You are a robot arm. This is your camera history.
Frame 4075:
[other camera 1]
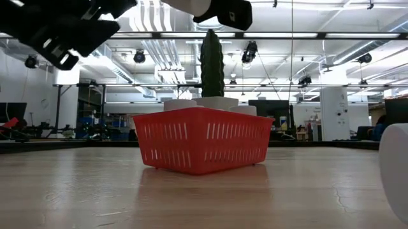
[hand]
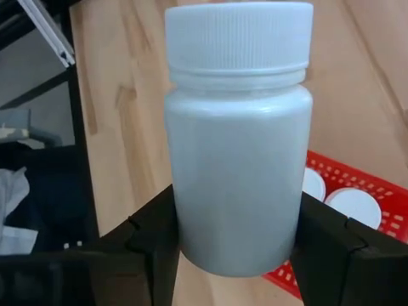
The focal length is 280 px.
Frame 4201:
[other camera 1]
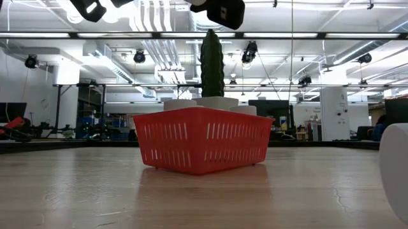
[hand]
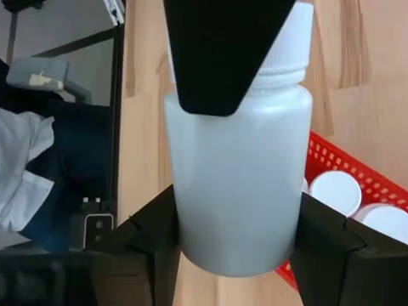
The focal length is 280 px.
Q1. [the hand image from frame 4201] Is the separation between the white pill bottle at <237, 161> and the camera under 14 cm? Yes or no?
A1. Yes

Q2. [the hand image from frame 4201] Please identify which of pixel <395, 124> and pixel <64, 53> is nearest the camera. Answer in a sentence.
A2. The nearer one is pixel <395, 124>.

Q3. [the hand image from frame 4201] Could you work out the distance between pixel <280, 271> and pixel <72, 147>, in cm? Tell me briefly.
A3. Around 75.6 cm.

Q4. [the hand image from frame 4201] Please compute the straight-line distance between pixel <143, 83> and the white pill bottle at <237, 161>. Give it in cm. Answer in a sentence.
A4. It's about 35.6 cm.

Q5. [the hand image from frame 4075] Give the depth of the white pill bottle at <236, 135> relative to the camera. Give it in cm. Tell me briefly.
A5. About 6.1 cm.

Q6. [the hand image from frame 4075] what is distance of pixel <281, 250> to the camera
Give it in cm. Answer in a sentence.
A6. The camera is 7.8 cm from pixel <281, 250>.

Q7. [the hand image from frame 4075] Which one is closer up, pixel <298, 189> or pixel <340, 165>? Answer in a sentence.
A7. Pixel <298, 189> is closer.

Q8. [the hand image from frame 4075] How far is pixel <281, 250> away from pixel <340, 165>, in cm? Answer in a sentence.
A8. I get 17.3 cm.

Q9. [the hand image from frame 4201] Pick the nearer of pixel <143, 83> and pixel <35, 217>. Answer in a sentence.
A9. Pixel <143, 83> is closer.

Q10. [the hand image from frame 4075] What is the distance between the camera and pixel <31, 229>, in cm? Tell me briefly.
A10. 77.2 cm, roughly.

